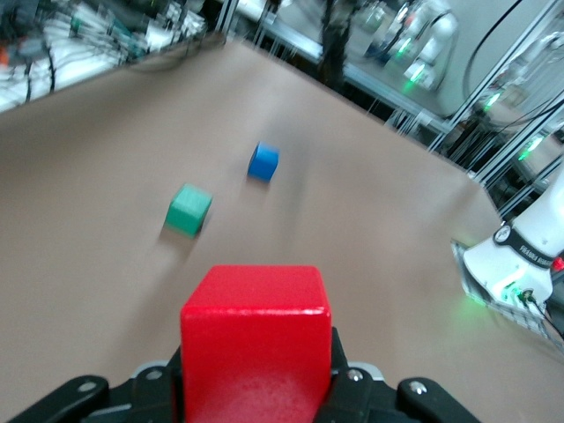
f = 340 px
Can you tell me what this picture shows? A gripper holds a red block above a tan table with a green cube and a blue cube on it, with white robot arms and metal framing in the background.
Say the depth of the blue cube at <263, 161>. (in cm) Answer in a sentence. It's 68.8 cm away.
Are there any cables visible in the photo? Yes, there are cables in the background.
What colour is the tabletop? Light brown or tan
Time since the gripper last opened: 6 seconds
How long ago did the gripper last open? 6 seconds ago
Estimate how far from the lens the spot at pixel <163, 316> is. (in cm) Tell me briefly. Depth: 42.2 cm.
